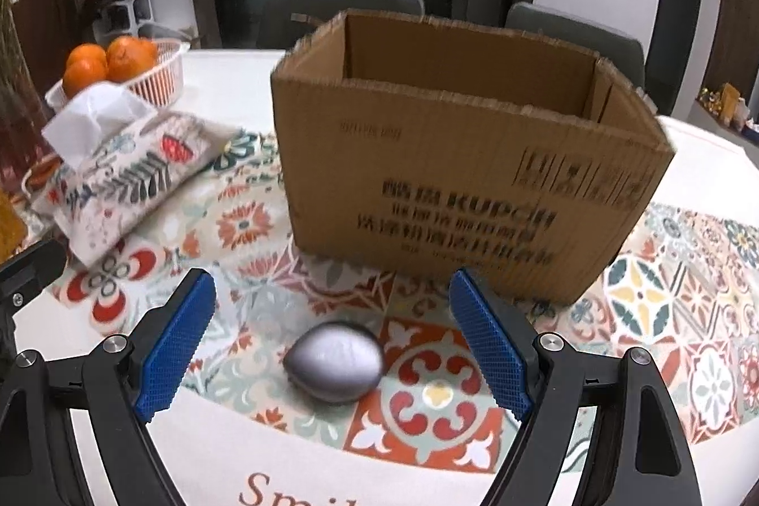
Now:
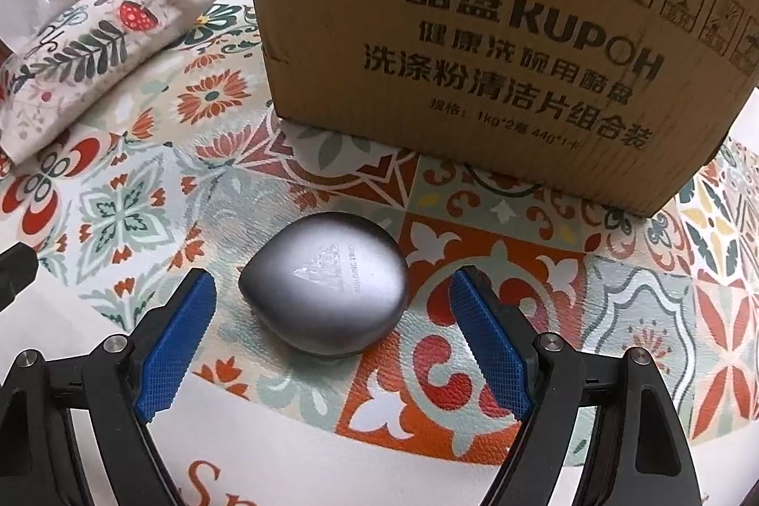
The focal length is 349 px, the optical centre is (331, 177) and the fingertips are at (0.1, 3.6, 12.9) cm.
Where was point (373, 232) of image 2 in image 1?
[362, 331]
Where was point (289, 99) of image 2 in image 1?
[306, 238]
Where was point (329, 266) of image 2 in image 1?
[336, 349]
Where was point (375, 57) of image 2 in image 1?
[364, 221]
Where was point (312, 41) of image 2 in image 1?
[323, 209]
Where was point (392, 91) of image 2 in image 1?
[375, 238]
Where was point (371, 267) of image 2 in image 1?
[362, 350]
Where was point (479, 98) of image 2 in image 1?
[432, 244]
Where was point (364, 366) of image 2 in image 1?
[359, 409]
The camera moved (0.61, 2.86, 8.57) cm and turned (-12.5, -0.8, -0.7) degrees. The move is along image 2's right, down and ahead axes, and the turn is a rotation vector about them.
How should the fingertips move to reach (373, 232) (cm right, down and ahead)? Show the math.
In image 1: (362, 331)
Lens distortion: too large to triangulate
Depth: about 12.2 cm
Right of the camera = (x - centre x) * depth / focal length = (373 - 331) * 12.2 / 349 = 1.5 cm
Down from the camera = (y - centre y) * depth / focal length = (232 - 177) * 12.2 / 349 = 1.9 cm
From the fingertips = (right, down, depth) - fingertips = (1.5, 1.9, 12.2) - (0.1, 3.6, 12.9) = (1.4, -1.7, -0.7) cm
Between the fingers? no
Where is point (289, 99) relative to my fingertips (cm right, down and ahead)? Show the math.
In image 1: (306, 238)
Lens distortion: small
Without the rotation = (306, 238) rotated by (12.5, 0.8, 0.7) degrees = (311, 161)
Shift in y = 161 - 99 = 62 px
Pixels from centre = 161 - 177 = -16 px
Depth = (focal length * move down - pixels from centre * move ahead) / shift = (349 * 2.86 - (-16) * 8.57) / 62 = (998.14 - (-137.12)) / 62 = 1135.26 / 62 = 18.3 cm
Right of the camera = (x - centre x) * depth / focal length = (289 - 331) * 18.3 / 349 = -2.2 cm
Down from the camera = (y - centre y) * depth / focal length = (99 - 177) * 18.3 / 349 = -4.1 cm
From the fingertips = (right, down, depth) - fingertips = (-2.2, -4.1, 18.3) - (0.1, 3.6, 12.9) = (-2.3, -7.7, 5.4) cm
Between the fingers? no
